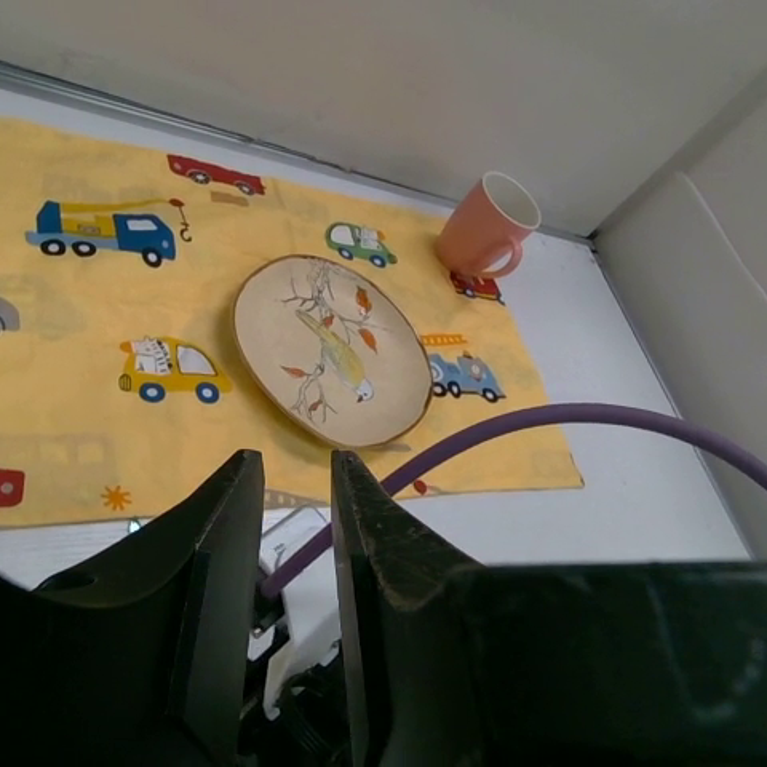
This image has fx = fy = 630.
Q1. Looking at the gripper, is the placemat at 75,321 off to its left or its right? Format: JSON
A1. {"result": "left"}

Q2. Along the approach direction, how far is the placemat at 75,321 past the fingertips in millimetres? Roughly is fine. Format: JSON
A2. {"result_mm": 251}

